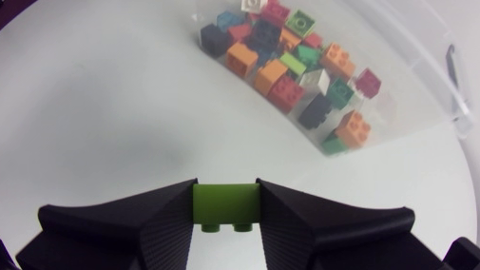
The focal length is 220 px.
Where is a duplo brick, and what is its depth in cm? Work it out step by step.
Position in the image: (286, 58)
Edges: (282, 55), (303, 72)
Size in the image = sqrt((303 - 282)**2 + (72 - 55)**2) = 27 px
Physical size ~ 2.3 cm
Distance = focal length * physical size / size in the image = 220 * 2.3 / 27 = 18.7 cm
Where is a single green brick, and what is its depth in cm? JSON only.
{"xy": [222, 208], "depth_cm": 9.4}
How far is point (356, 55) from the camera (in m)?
0.120
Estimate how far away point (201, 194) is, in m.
0.094
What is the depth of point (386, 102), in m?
0.126
